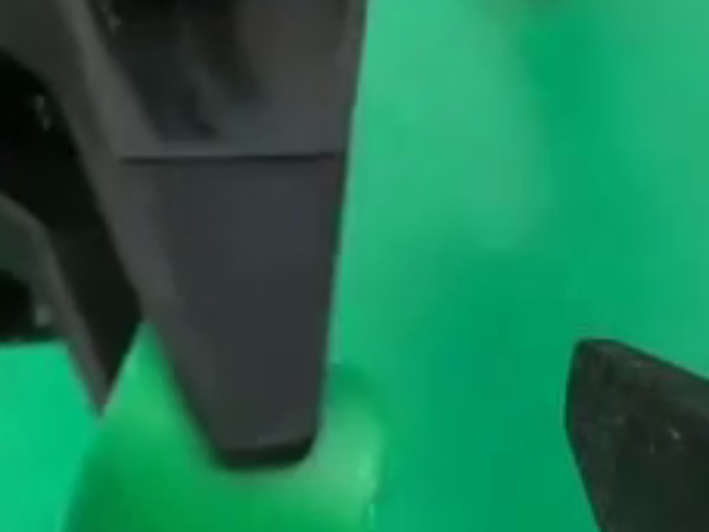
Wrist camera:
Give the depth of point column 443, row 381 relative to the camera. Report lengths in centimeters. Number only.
32.2
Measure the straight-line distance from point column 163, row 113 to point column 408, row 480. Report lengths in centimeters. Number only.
21.2
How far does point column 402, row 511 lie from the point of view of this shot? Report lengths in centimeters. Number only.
30.4
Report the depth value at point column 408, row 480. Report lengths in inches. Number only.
12.1
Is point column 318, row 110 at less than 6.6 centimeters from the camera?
no
